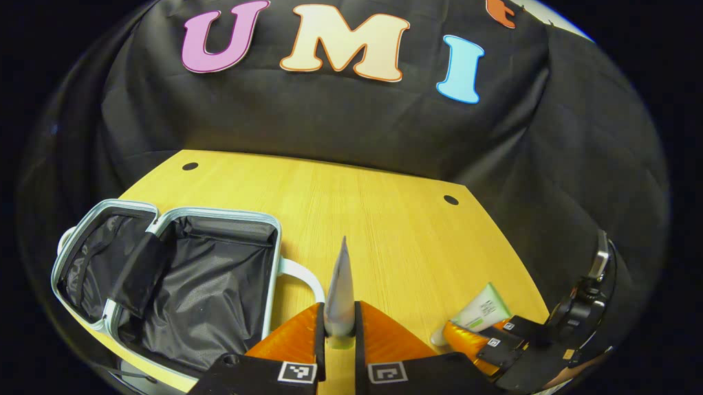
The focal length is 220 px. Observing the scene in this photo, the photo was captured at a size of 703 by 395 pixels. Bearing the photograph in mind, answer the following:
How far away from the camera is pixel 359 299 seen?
30.7 cm

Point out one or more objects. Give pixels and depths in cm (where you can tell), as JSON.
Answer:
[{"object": "grey tube", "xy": [340, 283]}, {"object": "wooden table", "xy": [384, 235], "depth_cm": 45.0}, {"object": "pale blue suitcase", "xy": [109, 311]}]

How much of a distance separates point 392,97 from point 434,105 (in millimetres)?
134

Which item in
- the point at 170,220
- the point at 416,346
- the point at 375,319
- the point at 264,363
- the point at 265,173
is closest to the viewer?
the point at 264,363

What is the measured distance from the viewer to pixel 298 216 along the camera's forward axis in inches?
17.94

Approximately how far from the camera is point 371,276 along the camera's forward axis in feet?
1.151

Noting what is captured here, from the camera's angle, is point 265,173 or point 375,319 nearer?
point 375,319

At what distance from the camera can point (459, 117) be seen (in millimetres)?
606

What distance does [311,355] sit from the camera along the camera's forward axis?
0.069 metres

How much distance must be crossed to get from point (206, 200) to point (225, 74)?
1.402 ft

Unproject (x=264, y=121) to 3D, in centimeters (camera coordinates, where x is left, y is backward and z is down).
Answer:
(25.9, -59.3, -26.7)

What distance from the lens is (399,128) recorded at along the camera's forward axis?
0.634 metres

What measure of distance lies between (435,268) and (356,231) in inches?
7.14

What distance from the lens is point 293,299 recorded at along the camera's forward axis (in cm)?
28.1

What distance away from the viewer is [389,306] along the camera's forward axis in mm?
302

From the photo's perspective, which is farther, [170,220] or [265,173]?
[265,173]

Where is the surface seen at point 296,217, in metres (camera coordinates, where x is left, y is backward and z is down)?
(0.116, -0.452, 0.047)
